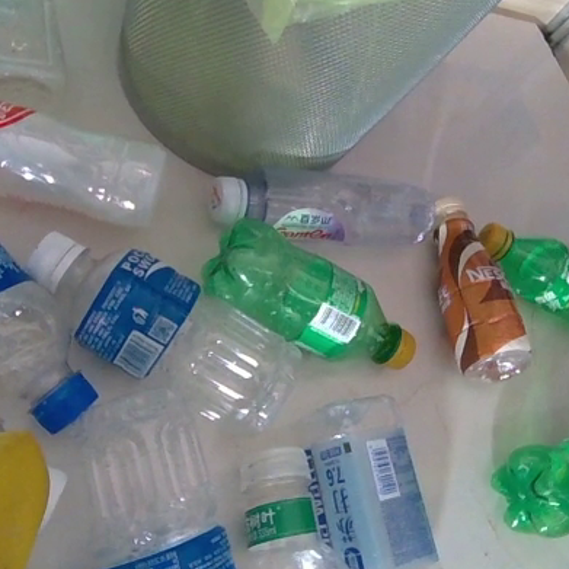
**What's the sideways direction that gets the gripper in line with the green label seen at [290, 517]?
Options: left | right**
left

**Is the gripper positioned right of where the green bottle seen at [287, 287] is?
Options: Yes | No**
Yes

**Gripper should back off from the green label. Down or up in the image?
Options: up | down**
up

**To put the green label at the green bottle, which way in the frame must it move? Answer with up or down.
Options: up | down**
up

